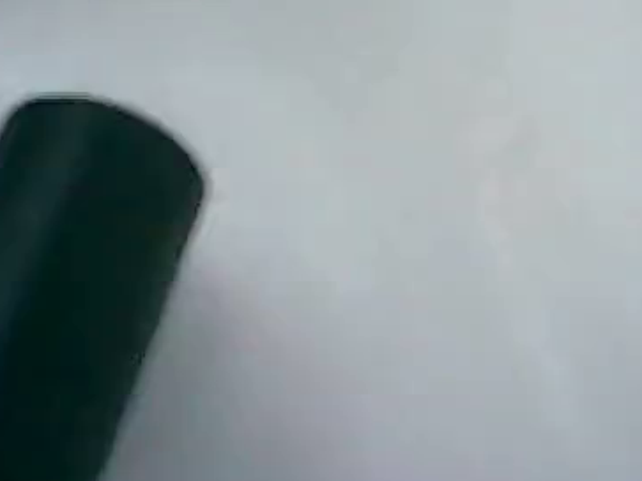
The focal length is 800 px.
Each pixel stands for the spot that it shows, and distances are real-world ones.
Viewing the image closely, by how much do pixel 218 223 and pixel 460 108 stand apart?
0.095 feet

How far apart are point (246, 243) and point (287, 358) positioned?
0.012 m

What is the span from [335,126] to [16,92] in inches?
1.19

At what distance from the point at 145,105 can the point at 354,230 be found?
24 millimetres

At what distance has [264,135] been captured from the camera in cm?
8.1

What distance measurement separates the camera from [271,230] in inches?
3.01

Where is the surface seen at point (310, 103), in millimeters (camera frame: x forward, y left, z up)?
(83, 1, 14)

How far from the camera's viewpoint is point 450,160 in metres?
0.083

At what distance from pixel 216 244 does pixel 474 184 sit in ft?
0.089

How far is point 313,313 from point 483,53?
0.037 meters

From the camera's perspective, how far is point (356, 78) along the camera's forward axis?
85 mm

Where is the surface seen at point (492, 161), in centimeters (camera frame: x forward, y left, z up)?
(8.4, -1.8, 0.8)

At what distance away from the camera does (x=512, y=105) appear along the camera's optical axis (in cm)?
8.7

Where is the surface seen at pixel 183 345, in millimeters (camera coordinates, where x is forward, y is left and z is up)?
(71, 12, -9)

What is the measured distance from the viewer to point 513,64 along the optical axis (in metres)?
0.089

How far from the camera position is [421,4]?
0.091 metres

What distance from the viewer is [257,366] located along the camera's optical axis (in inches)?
2.81

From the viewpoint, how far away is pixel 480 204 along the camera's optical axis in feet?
0.267
